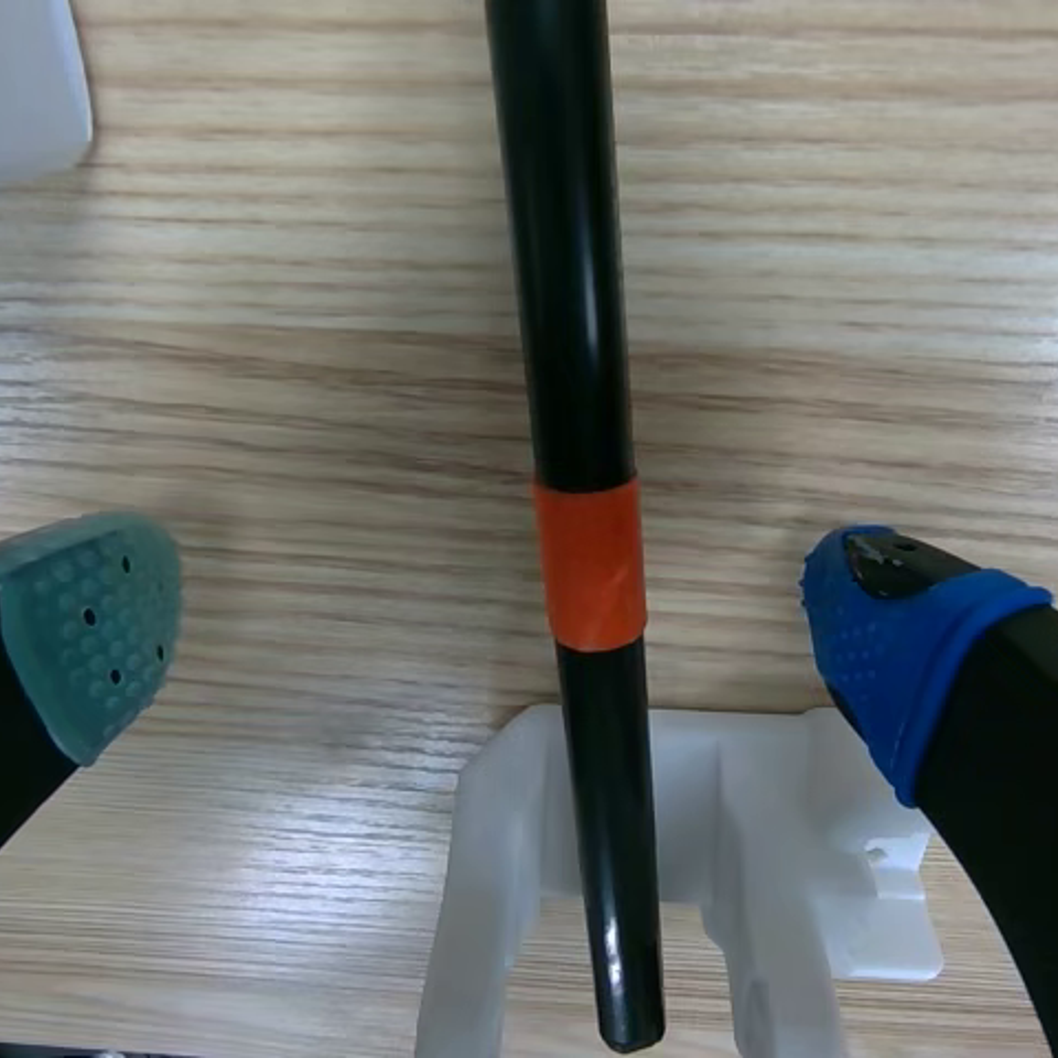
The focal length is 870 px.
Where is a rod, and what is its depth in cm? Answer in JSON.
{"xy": [549, 60], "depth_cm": 8.2}
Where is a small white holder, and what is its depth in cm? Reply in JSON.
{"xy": [794, 849], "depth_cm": 13.4}
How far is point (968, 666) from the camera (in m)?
0.087
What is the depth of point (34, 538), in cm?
9.9
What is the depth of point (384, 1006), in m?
0.211
